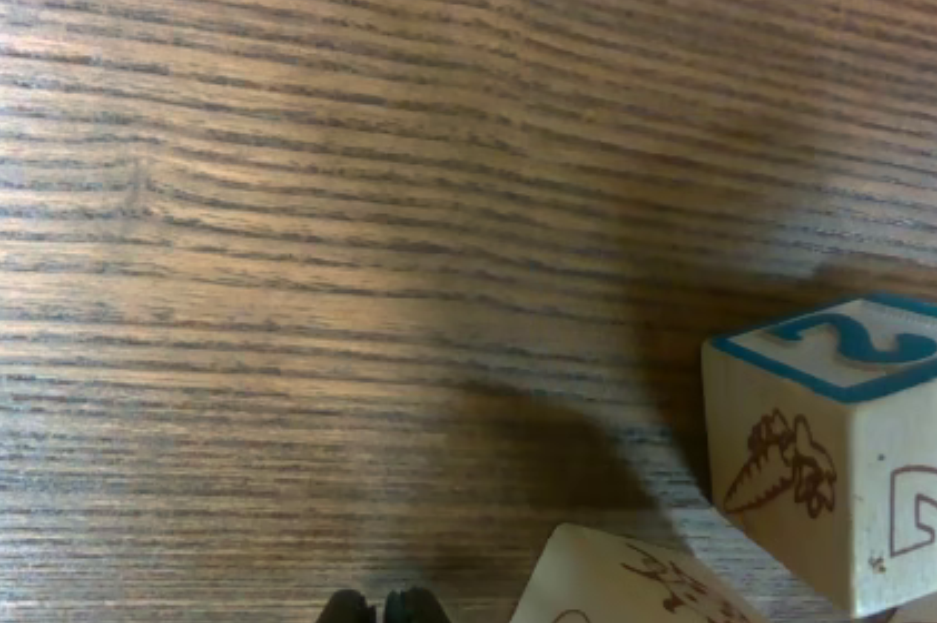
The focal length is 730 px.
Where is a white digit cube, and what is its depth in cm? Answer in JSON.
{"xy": [884, 394], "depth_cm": 8.1}
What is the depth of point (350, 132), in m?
0.089
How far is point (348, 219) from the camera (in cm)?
9.2
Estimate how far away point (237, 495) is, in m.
0.100
